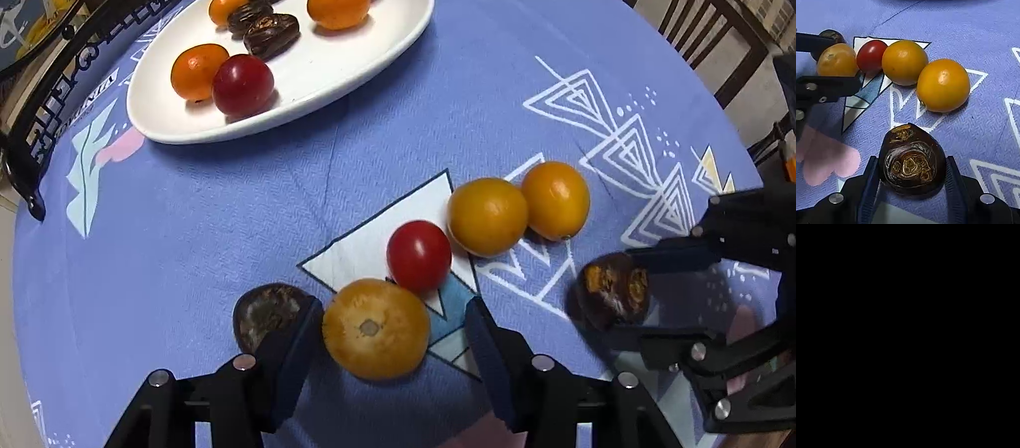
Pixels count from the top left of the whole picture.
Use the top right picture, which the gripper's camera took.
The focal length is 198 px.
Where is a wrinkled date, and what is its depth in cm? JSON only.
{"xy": [911, 163], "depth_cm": 11.0}
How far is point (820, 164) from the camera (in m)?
0.16
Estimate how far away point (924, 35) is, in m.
0.18
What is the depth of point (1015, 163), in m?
0.12
